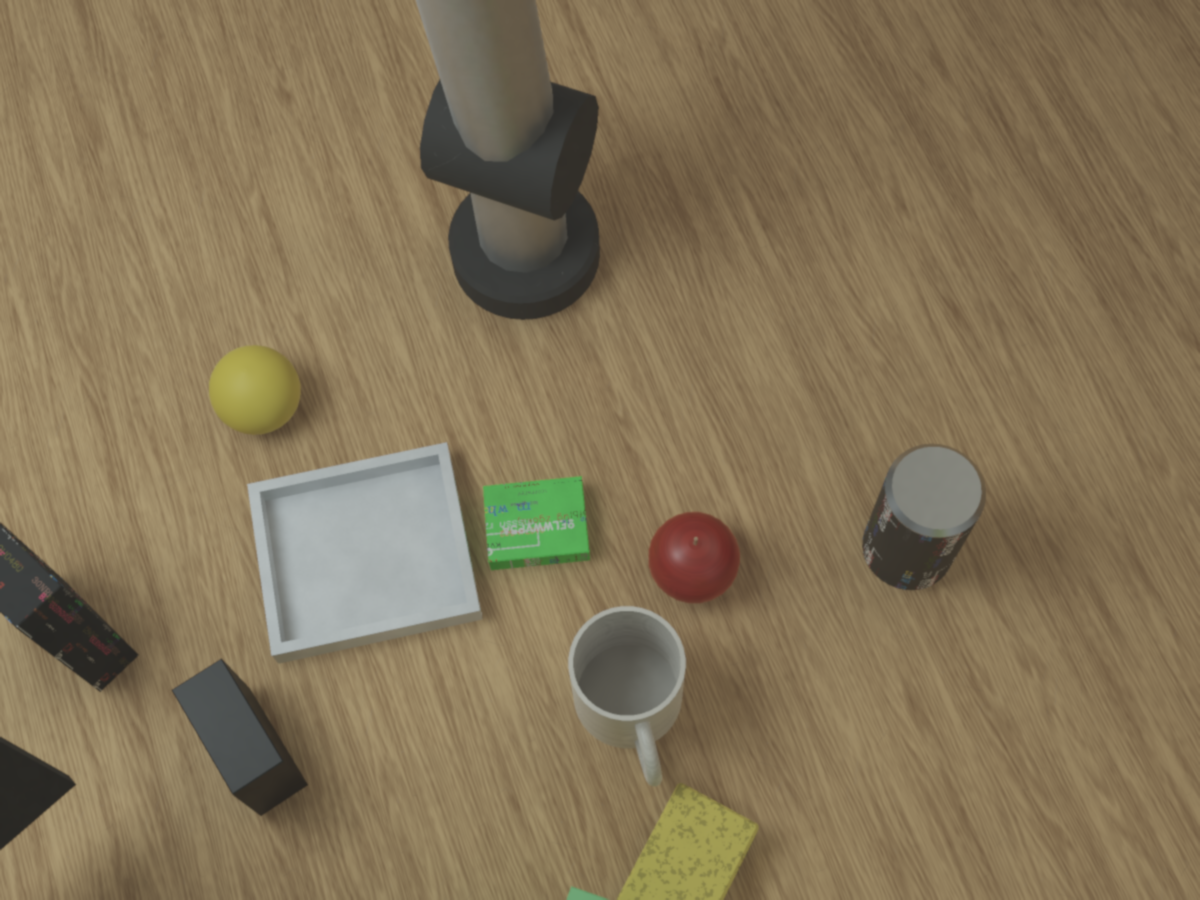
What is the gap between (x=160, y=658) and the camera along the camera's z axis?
1110 mm

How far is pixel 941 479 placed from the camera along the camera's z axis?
1.019m

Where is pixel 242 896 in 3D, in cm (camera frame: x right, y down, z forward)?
(-24.0, 30.0, 104.5)

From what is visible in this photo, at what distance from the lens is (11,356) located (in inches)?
47.50

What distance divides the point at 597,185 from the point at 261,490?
0.365 meters

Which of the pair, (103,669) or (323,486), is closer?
(103,669)

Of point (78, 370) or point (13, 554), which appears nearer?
point (13, 554)

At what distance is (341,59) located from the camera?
130.8 cm

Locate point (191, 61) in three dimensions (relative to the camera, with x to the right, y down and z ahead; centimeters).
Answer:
(-34.4, -32.7, 131.0)

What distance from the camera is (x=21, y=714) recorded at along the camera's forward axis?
1.097m

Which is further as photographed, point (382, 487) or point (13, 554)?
point (382, 487)

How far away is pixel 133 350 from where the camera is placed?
47.48 inches

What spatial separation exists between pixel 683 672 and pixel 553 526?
0.167m

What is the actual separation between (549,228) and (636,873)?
462mm

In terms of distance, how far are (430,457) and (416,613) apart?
0.395 feet

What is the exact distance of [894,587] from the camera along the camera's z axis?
43.84 inches

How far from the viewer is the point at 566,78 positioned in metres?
1.295
